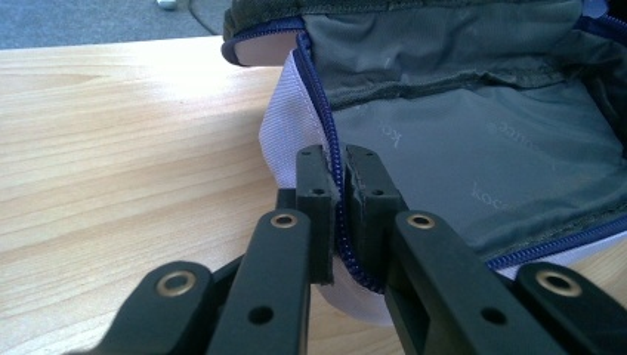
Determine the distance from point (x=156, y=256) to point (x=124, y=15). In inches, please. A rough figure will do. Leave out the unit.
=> 54
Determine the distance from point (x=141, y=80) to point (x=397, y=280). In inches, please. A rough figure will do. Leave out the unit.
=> 10
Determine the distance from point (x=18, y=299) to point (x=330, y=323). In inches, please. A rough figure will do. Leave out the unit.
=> 6
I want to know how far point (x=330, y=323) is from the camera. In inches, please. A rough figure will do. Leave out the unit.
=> 7
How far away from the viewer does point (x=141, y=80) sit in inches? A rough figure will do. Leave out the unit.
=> 10
